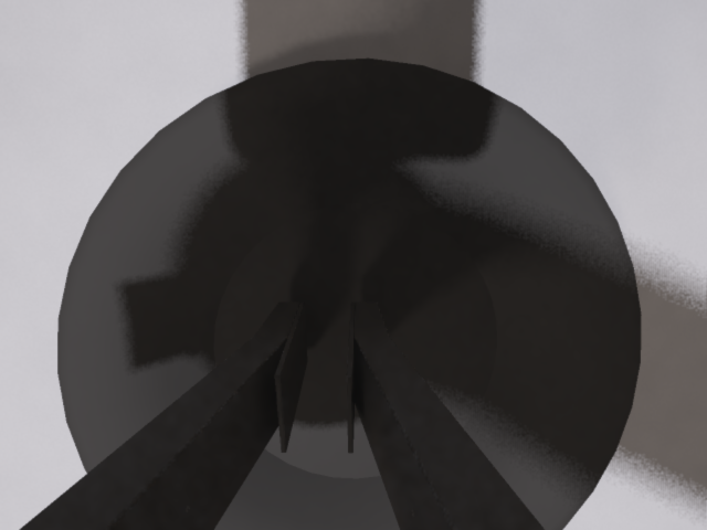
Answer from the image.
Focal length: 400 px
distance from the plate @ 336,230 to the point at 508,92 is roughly 0.063 m
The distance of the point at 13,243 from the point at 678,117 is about 0.192 m.
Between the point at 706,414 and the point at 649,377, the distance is 0.025 m.
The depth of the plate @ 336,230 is 0.112 m.
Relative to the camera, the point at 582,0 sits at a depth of 0.113 m.
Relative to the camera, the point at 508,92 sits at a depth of 0.115 m.
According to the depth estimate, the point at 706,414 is 0.132 m from the camera.
